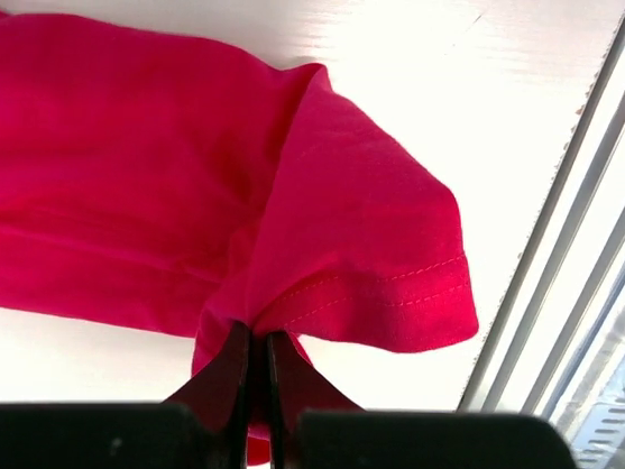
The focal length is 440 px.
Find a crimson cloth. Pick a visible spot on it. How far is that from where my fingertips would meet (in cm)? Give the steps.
Where the fingertips would meet: pixel (257, 325), depth ≈ 14.9 cm
Crimson cloth: pixel (110, 174), depth ≈ 23.5 cm
Forward = object depth - fingertip depth = 23.5 - 14.9 = 8.6 cm
Right of the fingertips ≈ -8.0 cm
Down from the fingertips ≈ -7.0 cm
Distance = √(forward² + right² + down²) = √(8.6² + (-8.0)² + (-7.0)²) = 13.7 cm
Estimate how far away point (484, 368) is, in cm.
30.8
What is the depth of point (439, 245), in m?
0.126
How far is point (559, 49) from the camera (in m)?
0.209
